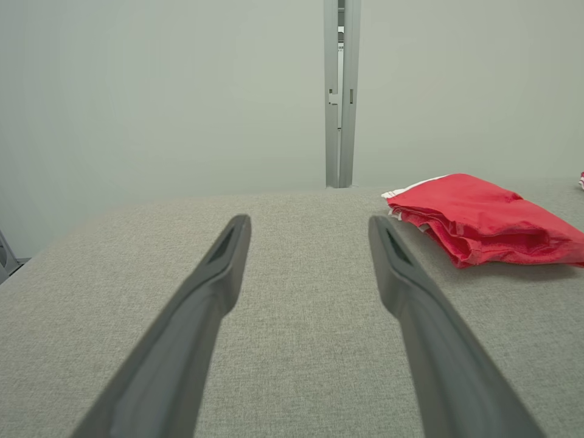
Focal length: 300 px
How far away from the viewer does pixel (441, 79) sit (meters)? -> About 0.725 m.
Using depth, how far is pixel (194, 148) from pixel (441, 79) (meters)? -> About 0.667 m.
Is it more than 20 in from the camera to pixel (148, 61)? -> Yep.
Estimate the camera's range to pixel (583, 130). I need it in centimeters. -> About 79.4 cm.
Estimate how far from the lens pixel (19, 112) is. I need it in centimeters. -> About 73.5 cm.
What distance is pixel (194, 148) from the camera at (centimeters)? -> About 79.6 cm.
